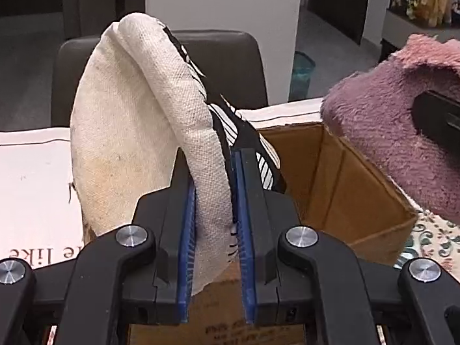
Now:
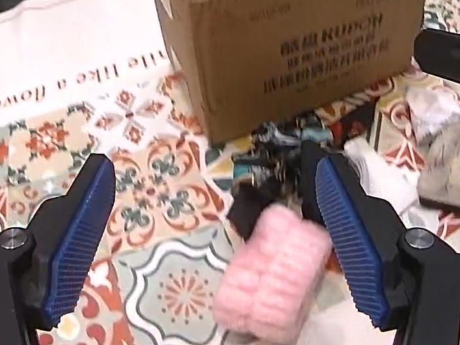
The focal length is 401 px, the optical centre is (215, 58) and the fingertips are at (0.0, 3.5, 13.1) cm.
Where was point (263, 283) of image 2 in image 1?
out of view
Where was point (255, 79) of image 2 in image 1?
out of view
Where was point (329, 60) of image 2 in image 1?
[263, 333]
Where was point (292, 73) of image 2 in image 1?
[218, 343]
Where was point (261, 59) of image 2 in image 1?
[185, 333]
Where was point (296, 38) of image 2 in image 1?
[224, 323]
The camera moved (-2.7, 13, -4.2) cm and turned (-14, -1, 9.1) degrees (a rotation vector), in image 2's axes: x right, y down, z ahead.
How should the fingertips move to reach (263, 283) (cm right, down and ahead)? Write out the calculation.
Match in image 1: out of view, so can't triangulate
Depth by eye ≈ 21.2 cm
Right of the camera ≈ 2.9 cm
Down from the camera ≈ 13.4 cm
Offset = (right, down, depth) − fingertips = (2.9, 13.4, 21.2) − (0.0, 3.5, 13.1) = (2.9, 9.9, 8.1) cm
Between the fingers? no
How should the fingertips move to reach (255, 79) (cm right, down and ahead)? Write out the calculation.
Match in image 1: out of view, so can't triangulate
Depth by eye ≈ 31.7 cm
Right of the camera = (x − centre x) × depth ÷ focal length = (255 − 215) × 31.7 ÷ 401 = 3.2 cm
Down from the camera = (y − centre y) × depth ÷ focal length = (79 − 58) × 31.7 ÷ 401 = 1.7 cm
Offset = (right, down, depth) − fingertips = (3.2, 1.7, 31.7) − (0.0, 3.5, 13.1) = (3.2, -1.8, 18.6) cm
Between the fingers? no
